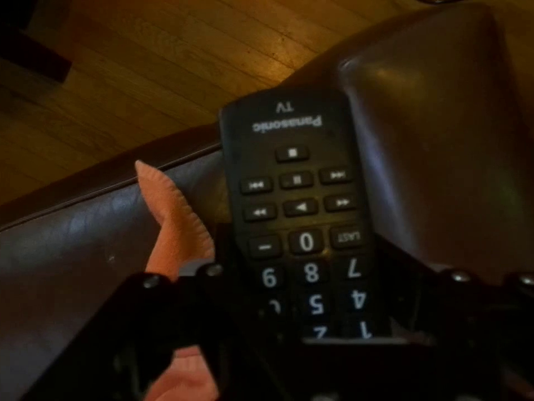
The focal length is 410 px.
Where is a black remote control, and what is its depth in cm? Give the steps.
Pixel: (302, 227)
Edges: (233, 230), (367, 205)
Size in pixels = √((367 − 233)² + (230 − 205)²) = 136 px
True size ≈ 4.9 cm
Depth = focal length × true size ÷ size in pixels = 410 × 4.9 ÷ 136 = 14.8 cm
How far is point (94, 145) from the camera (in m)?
0.893
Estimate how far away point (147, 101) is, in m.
0.868
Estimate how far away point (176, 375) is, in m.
0.360
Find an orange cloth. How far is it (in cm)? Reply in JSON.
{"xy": [183, 383], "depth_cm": 35.8}
